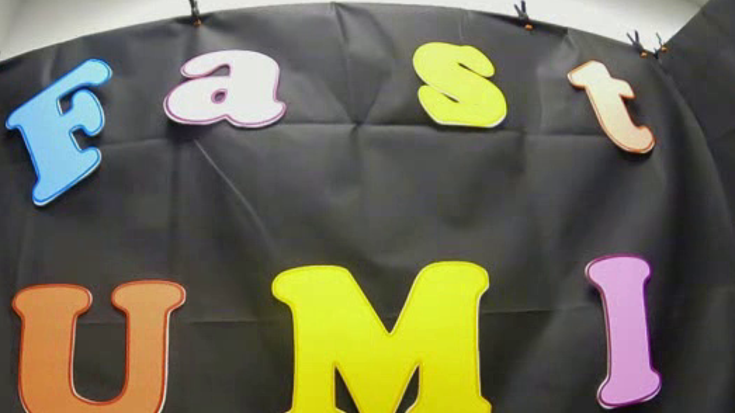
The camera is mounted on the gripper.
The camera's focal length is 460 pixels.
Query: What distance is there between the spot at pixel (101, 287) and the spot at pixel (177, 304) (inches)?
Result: approximately 5.0 in
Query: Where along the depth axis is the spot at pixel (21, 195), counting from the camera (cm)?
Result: approximately 60.4 cm
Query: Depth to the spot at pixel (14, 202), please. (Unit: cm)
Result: approximately 59.5 cm
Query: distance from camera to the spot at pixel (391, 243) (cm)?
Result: approximately 65.8 cm
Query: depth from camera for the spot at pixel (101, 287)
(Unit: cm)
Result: approximately 55.6 cm
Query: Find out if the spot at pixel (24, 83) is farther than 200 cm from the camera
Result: no
